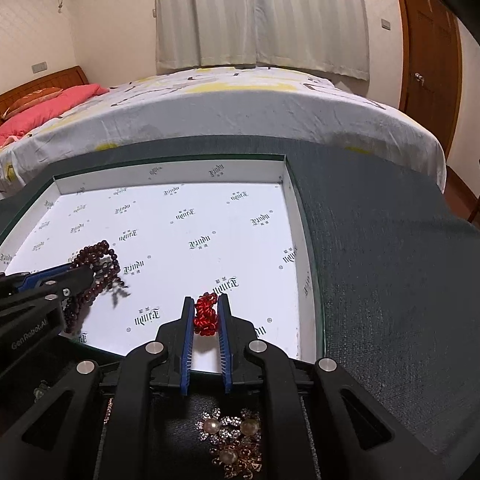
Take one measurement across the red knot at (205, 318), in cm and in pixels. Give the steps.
Actual span ≈ 2.4 cm
Edges: (205, 292), (205, 336)
Span in pixels = 336 − 292 = 44 px
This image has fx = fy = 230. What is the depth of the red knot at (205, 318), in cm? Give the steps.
Depth = focal length × actual span / span in pixels = 230 × 2.4 / 44 = 12.5 cm
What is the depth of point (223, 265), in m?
0.172
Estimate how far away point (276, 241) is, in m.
0.182
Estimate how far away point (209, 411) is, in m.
0.103
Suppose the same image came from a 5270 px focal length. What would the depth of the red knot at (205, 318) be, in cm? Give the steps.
Depth = focal length × actual span / span in pixels = 5270 × 2.4 / 44 = 287.5 cm
